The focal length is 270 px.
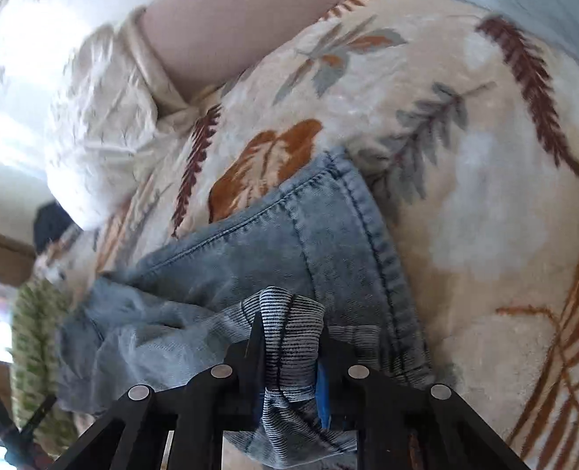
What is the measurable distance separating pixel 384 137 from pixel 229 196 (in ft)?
0.500

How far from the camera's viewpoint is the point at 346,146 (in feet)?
0.649

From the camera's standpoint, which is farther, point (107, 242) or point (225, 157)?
point (107, 242)

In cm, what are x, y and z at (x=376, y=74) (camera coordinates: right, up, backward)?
(7.9, 14.8, -20.7)

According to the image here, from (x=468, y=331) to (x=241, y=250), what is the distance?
0.526 feet

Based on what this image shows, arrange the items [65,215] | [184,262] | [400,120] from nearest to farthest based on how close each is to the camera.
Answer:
1. [400,120]
2. [184,262]
3. [65,215]

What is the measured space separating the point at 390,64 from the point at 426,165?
12.1 cm

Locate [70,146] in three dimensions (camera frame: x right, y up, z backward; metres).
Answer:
(-0.417, 0.177, -0.373)

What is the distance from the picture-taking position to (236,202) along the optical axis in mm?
248

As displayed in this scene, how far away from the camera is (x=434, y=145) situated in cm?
15.6

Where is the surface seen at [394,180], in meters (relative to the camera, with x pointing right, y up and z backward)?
(0.070, 0.037, -0.169)

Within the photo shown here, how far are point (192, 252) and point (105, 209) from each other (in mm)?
352

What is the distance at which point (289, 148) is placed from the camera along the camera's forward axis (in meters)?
0.233

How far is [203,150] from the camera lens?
1.079ft

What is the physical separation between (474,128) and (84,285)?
69.5 centimetres

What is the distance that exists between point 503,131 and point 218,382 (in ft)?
0.681

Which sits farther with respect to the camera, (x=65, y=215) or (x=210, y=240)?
(x=65, y=215)

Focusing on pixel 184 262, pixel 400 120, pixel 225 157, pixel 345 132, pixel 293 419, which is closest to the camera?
pixel 293 419

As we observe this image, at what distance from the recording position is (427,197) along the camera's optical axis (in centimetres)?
15.1

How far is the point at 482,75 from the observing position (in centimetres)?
14.7

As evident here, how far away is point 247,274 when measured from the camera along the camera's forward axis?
192 mm

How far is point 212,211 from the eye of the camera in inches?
10.49

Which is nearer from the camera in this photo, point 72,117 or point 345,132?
point 345,132
